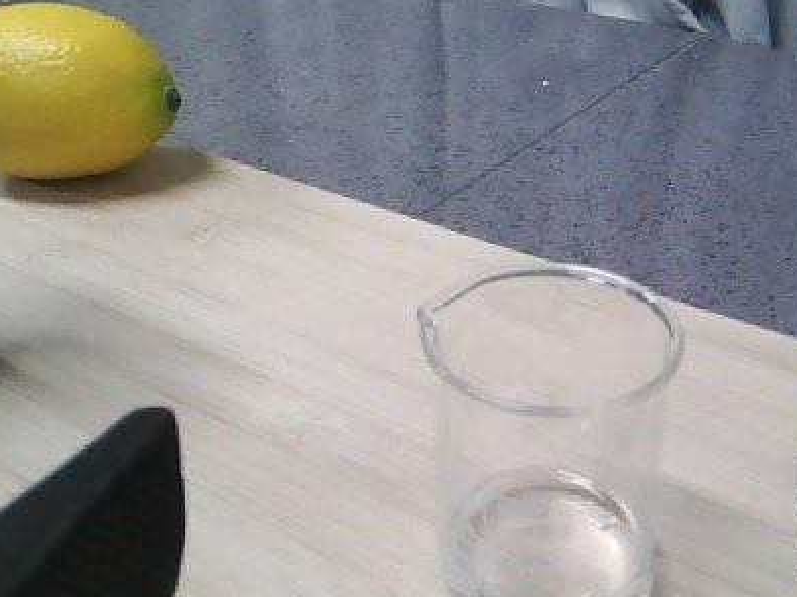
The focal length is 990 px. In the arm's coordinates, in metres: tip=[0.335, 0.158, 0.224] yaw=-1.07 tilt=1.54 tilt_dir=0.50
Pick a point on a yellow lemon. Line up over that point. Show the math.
Yellow lemon: at (45, 90)
Where the gripper would land: below the picture
Error right in the picture ≈ -0.151 m
Error up in the picture ≈ 0.232 m
Picture right, in the arm's axes = (cos(yaw), sin(yaw)) = (cos(-1.07), sin(-1.07)) = (0.480, -0.877)
Picture up, in the arm's axes = (-sin(yaw), cos(yaw)) = (0.877, 0.480)
Move = error right · picture right + error up · picture up = -0.151 · (0.480, -0.877) + 0.232 · (0.877, 0.480) = (0.131, 0.244) m
Target = tip + move = (0.335, 0.158) + (0.131, 0.244) = (0.466, 0.402) m
Distance to move = √(0.131² + 0.244²) = 0.277 m
Already lined up (within 0.02 m)? 0.277 ≥ 0.02, so no
